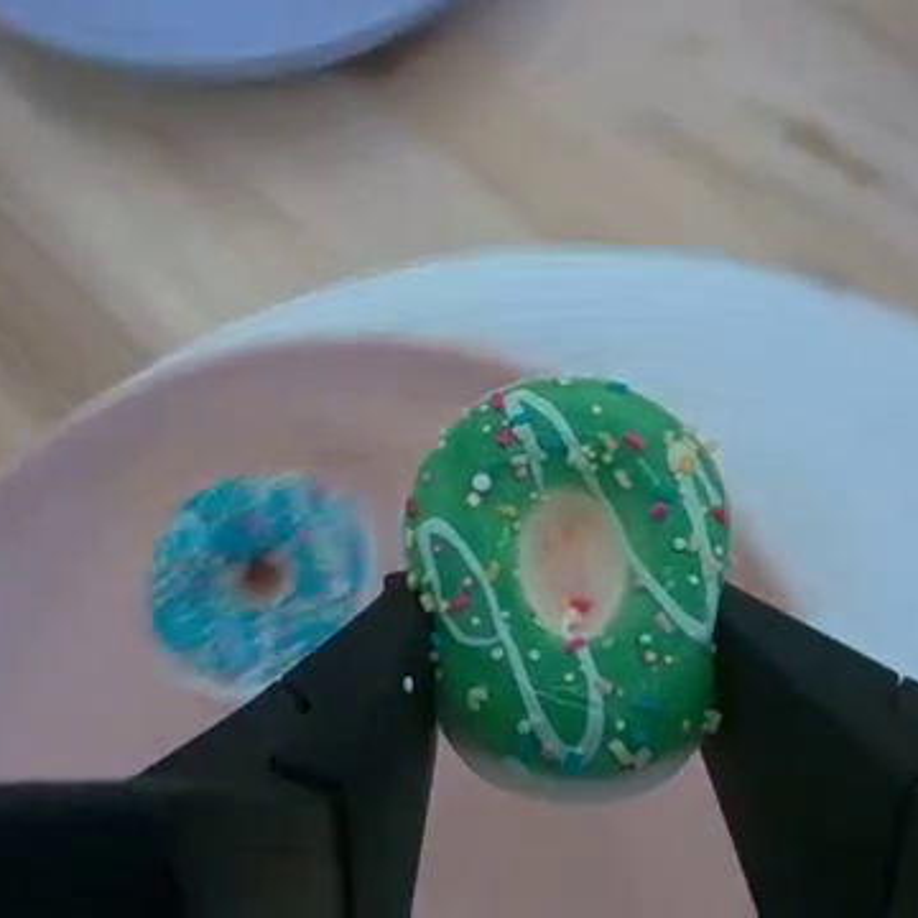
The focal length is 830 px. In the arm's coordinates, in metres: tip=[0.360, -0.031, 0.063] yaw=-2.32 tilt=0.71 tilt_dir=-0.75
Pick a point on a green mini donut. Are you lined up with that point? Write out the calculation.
Green mini donut: pixel (567, 511)
Where the gripper would land, going straight down: (553, 608)
Error right in the image ≈ 0.000 m
Error up in the image ≈ 0.007 m
Image right, in the arm's axes = (cos(yaw), sin(yaw)) = (cos(-2.32), sin(-2.32)) = (-0.681, -0.732)
Image up, in the arm's axes = (-sin(yaw), cos(yaw)) = (0.732, -0.681)
Move = error right · image right + error up · image up = 0.000 · (-0.681, -0.732) + 0.007 · (0.732, -0.681) = (0.005, -0.005) m
Goal = tip + move = (0.360, -0.031) + (0.005, -0.005) = (0.365, -0.036) m
Distance to move = √(0.005² + (-0.005)²) = 0.007 m
Lined up (within 0.02 m)? 0.007 < 0.02, so yes
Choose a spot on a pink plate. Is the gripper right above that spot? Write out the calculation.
Pink plate: pixel (1, 684)
Where the gripper would land, going straight down: (553, 608)
Error right in the image ≈ -0.108 m
Error up in the image ≈ -0.005 m
Image right, in the arm's axes = (cos(yaw), sin(yaw)) = (cos(-2.32), sin(-2.32)) = (-0.681, -0.732)
Image up, in the arm's axes = (-sin(yaw), cos(yaw)) = (0.732, -0.681)
Move = error right · image right + error up · image up = -0.108 · (-0.681, -0.732) + (-0.005) · (0.732, -0.681) = (0.070, 0.082) m
Goal = tip + move = (0.360, -0.031) + (0.070, 0.082) = (0.430, 0.051) m
Distance to move = √(0.070² + 0.082²) = 0.108 m
Lined up (within 0.02 m)? 0.108 ≥ 0.02, so no
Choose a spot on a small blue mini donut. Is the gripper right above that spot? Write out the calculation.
Small blue mini donut: pixel (261, 572)
Where the gripper would land, going straight down: (553, 608)
Error right in the image ≈ -0.053 m
Error up in the image ≈ 0.017 m
Image right, in the arm's axes = (cos(yaw), sin(yaw)) = (cos(-2.32), sin(-2.32)) = (-0.681, -0.732)
Image up, in the arm's axes = (-sin(yaw), cos(yaw)) = (0.732, -0.681)
Move = error right · image right + error up · image up = -0.053 · (-0.681, -0.732) + 0.017 · (0.732, -0.681) = (0.049, 0.027) m
Goal = tip + move = (0.360, -0.031) + (0.049, 0.027) = (0.409, -0.004) m
Distance to move = √(0.049² + 0.027²) = 0.056 m
Lined up (within 0.02 m)? 0.056 ≥ 0.02, so no
